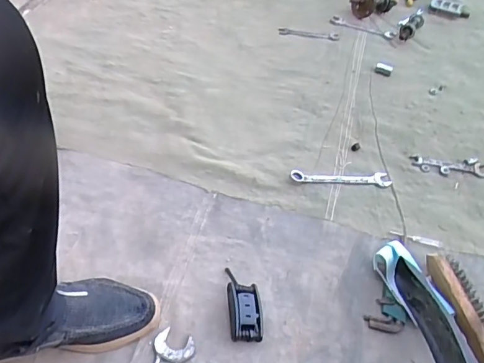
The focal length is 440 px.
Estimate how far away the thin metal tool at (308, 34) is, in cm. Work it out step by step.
Opposite edges: (278, 30), (339, 37)
Real span parallel to the image plane ≈ 15.4 cm
Span in the image = √((339 - 278)² + (37 - 30)²) = 61 px
Depth = focal length · real span / span in the image = 440 · 15.4 / 61 = 111.1 cm
